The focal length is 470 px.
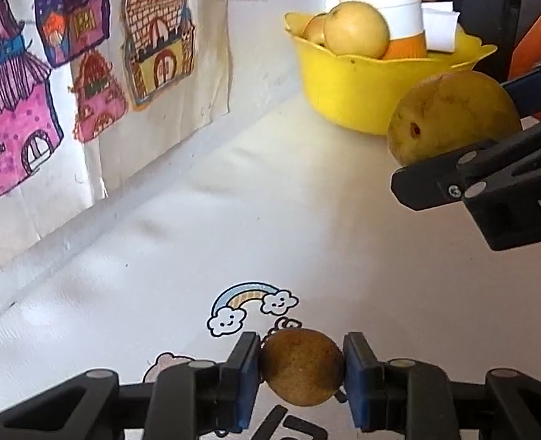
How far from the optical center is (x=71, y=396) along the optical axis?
8.5cm

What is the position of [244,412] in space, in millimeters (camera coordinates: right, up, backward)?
(-7, -49, -111)

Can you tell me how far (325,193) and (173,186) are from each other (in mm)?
130

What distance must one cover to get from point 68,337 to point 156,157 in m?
0.17

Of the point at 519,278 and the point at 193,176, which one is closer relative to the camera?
the point at 519,278

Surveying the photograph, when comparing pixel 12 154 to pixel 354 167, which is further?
pixel 354 167

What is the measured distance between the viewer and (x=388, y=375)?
10.8cm

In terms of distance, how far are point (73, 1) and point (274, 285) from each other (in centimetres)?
22.5

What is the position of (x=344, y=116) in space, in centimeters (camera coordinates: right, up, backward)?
(7.2, 10.2, -45.1)

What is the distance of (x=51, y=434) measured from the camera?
0.07 metres

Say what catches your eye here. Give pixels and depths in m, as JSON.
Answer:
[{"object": "yellow bowl", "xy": [359, 84], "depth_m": 0.408}, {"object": "small brown fruit", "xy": [301, 373], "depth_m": 0.140}, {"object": "white table cover", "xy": [422, 248], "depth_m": 0.328}]

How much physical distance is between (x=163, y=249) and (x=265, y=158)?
0.15 meters

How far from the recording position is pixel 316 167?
42.1 centimetres

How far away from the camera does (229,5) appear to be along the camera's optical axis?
0.41m

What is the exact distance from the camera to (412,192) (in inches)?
6.97

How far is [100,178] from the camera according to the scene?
316 millimetres

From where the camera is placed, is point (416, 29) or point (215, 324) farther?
point (416, 29)

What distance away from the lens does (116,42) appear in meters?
0.30
